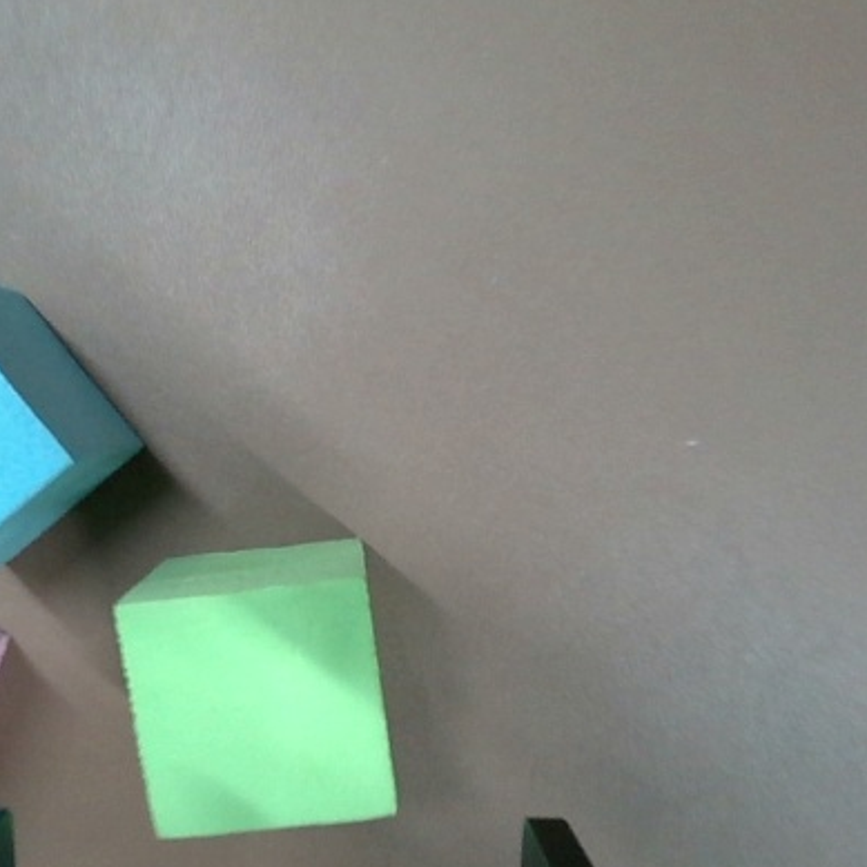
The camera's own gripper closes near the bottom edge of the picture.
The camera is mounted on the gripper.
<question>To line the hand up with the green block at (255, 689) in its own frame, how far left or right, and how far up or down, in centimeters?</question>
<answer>Move 0.6 cm left and 2.2 cm up.</answer>
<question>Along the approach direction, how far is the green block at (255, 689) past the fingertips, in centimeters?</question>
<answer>4.3 cm forward.</answer>
